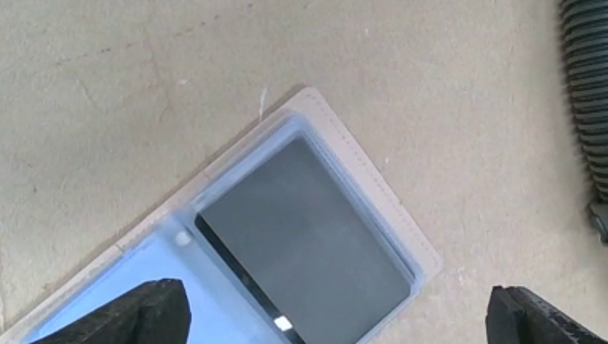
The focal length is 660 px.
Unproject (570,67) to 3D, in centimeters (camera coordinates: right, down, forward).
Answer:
(13.1, -5.1, 31.2)

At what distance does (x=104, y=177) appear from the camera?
0.859 ft

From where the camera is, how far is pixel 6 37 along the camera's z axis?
0.250 metres

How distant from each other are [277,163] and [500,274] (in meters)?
0.131

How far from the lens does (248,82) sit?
278 mm

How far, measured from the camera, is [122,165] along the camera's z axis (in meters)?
0.264

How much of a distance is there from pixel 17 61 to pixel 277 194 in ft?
0.353

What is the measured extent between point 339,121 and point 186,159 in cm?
6.7

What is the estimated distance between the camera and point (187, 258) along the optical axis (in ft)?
0.882

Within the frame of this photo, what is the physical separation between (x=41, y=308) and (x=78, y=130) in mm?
68

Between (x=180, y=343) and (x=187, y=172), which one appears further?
(x=187, y=172)

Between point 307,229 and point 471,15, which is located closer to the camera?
point 307,229

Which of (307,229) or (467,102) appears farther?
(467,102)

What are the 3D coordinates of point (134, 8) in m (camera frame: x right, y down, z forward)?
(-0.065, -0.063, 0.264)

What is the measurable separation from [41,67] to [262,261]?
0.111m

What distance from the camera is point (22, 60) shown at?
25.2cm

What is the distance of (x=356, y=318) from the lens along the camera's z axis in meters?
0.285

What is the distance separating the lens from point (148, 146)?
0.876ft

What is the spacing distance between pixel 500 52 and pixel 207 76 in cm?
14.4

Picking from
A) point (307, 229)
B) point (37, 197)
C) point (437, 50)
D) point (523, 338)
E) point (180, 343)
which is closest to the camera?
point (523, 338)

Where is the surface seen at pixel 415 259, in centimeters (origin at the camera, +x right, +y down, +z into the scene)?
(5.1, 4.0, 29.6)

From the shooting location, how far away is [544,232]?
0.327 meters

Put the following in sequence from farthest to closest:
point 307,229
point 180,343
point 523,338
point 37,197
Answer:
point 307,229
point 37,197
point 180,343
point 523,338
